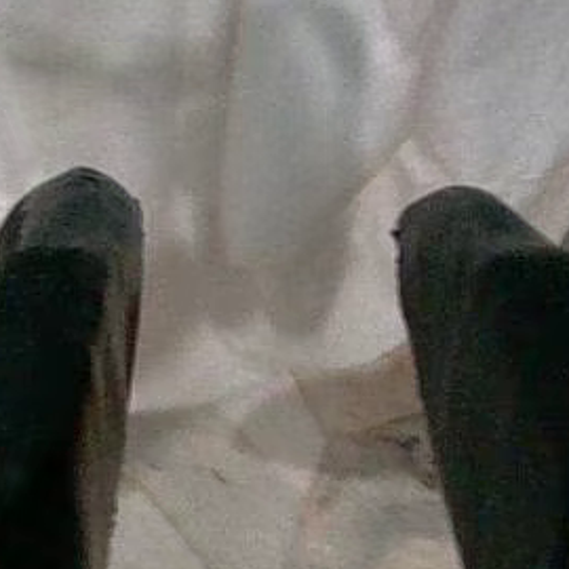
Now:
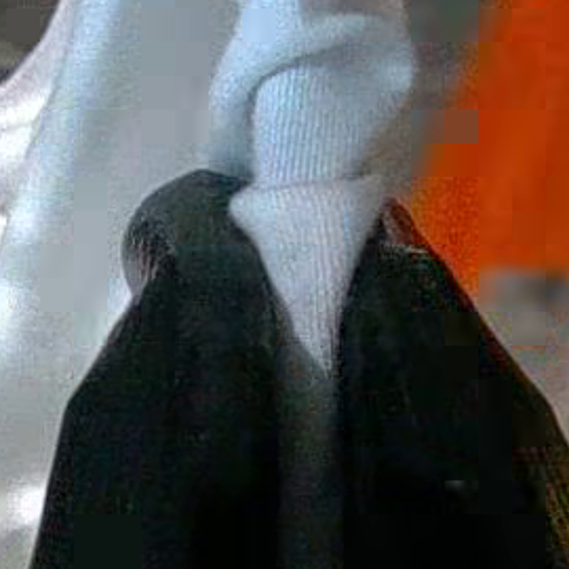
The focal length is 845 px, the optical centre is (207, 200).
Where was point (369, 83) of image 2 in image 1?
moved
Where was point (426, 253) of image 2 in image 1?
on the gripper
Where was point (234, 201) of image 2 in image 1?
moved
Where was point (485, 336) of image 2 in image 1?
on the gripper
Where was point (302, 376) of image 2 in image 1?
moved
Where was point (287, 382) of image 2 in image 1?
on the gripper
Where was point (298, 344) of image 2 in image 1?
moved
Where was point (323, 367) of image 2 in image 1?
moved
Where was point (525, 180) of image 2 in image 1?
out of view
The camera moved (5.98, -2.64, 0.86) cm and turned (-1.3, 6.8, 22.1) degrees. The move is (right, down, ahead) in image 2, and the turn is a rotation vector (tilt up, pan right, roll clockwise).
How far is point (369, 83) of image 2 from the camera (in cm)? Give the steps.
Same point in image 1: it moved, so can't triangulate
Depth ≈ 7.8 cm
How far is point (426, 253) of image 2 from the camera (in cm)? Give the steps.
Same point in image 1: it moves with the camera, so can't triangulate
Depth ≈ 7.6 cm
